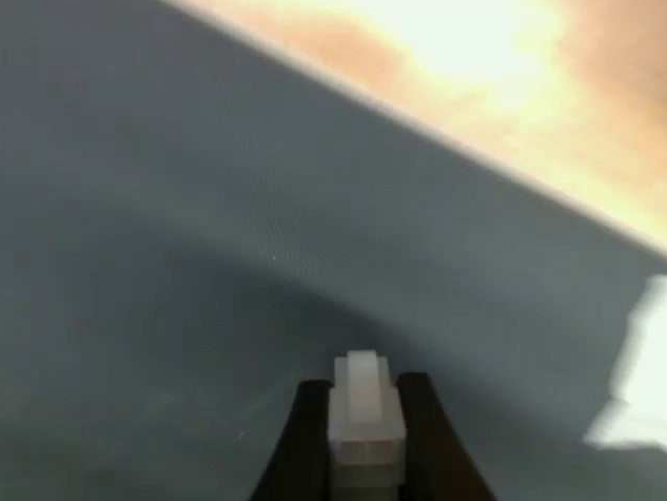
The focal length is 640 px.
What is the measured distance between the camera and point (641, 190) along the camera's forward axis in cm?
12.9

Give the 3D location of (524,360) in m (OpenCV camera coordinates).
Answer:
(0.042, 0.024, 0.141)

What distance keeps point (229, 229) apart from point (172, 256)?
1.3cm

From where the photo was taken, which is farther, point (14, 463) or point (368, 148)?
point (14, 463)

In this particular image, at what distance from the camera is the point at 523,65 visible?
12.0 cm

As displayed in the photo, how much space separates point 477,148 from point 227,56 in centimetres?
5.1

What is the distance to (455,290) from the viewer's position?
0.444 feet

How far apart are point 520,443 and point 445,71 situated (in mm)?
85

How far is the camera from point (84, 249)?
0.430 feet

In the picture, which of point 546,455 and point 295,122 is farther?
point 546,455

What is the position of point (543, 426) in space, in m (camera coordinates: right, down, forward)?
(0.048, 0.040, 0.147)

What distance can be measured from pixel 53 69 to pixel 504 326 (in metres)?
0.104

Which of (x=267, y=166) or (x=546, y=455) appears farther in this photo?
(x=546, y=455)

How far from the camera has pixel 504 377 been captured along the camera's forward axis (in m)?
0.142

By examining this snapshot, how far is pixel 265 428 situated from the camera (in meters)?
0.145

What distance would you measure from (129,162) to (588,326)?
10.1cm

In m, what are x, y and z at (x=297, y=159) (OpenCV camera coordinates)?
(-0.007, -0.018, 0.125)

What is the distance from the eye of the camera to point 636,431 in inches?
5.80

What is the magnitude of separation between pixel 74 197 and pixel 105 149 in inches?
0.48

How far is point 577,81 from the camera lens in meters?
0.121

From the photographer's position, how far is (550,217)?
13.0cm
